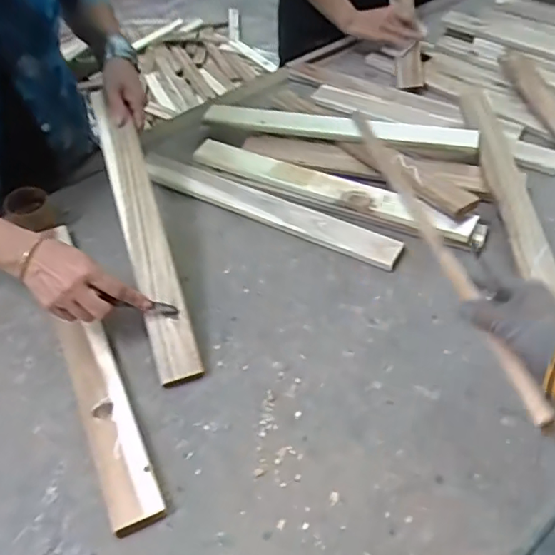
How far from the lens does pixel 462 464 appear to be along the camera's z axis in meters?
0.575

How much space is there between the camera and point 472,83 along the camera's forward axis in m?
1.072

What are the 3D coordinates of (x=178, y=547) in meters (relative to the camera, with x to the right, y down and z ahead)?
(-0.093, 0.254, 0.520)

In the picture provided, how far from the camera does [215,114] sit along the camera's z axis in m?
0.943

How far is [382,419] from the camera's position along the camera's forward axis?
61.0 cm

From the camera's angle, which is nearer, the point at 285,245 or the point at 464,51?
the point at 285,245

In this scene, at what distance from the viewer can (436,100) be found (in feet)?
3.435

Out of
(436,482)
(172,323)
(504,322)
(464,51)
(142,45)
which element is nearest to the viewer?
(504,322)

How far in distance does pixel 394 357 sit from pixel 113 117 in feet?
1.671

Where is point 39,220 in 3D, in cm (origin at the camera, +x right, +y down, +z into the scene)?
(-34.1, -8.2, 79.4)

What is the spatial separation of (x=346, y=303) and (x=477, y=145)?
1.143 feet

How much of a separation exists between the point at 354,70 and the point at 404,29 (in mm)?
124

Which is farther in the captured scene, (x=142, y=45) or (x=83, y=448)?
(x=142, y=45)

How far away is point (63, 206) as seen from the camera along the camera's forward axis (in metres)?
0.867

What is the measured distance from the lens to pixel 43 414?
2.013ft

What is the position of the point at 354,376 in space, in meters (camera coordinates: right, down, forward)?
(0.091, 0.116, 0.652)

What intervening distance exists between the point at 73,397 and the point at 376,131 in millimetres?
584

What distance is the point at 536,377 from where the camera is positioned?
0.496 m

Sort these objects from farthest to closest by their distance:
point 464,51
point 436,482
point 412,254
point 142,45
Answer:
point 142,45 → point 464,51 → point 412,254 → point 436,482

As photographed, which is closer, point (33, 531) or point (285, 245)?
point (33, 531)

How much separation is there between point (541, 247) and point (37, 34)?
2.416ft

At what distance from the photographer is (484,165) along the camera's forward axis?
0.865 metres

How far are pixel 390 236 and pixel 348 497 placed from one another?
388 mm
